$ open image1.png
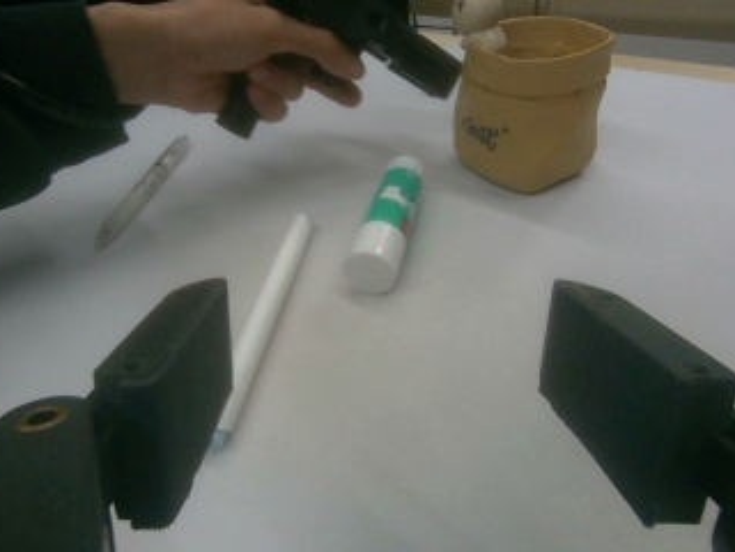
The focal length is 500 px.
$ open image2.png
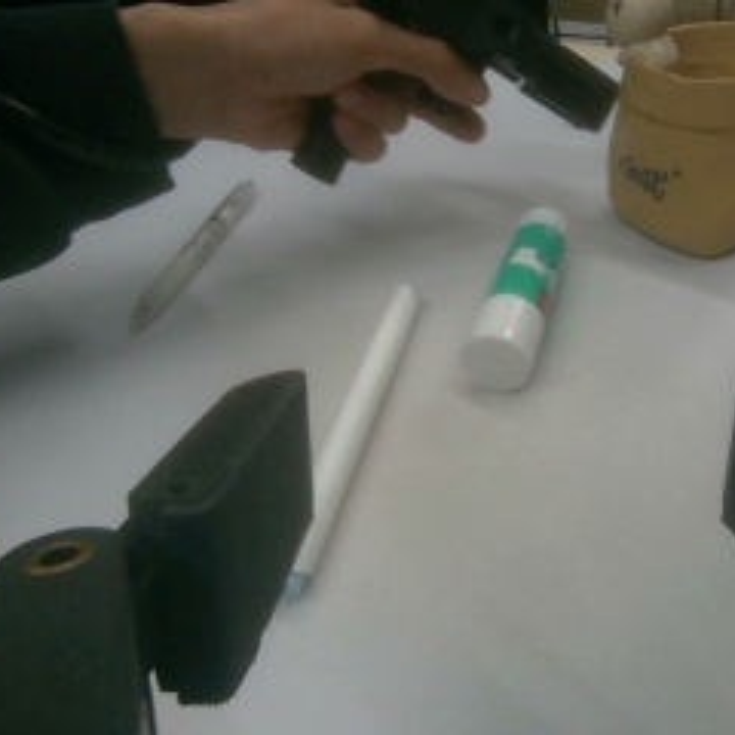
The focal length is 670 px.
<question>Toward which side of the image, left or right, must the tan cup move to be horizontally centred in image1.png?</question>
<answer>left</answer>
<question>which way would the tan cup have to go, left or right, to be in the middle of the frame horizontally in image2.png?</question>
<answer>left</answer>
